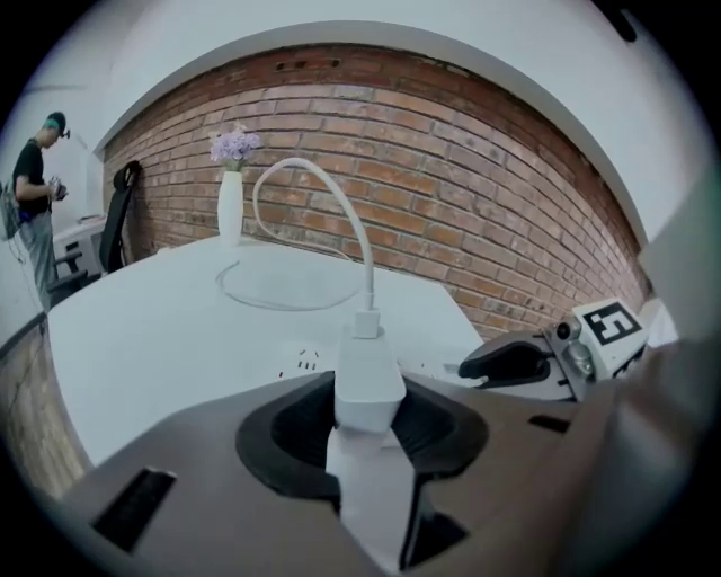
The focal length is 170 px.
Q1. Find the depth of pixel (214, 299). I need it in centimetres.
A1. 22.6 cm

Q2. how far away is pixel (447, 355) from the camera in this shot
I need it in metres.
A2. 0.233 m

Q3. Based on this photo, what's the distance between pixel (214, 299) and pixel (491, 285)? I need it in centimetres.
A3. 77.3 cm

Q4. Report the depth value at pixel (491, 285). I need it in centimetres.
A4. 52.8 cm

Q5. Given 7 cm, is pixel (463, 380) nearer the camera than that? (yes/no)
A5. no

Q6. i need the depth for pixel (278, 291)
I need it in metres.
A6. 0.293 m

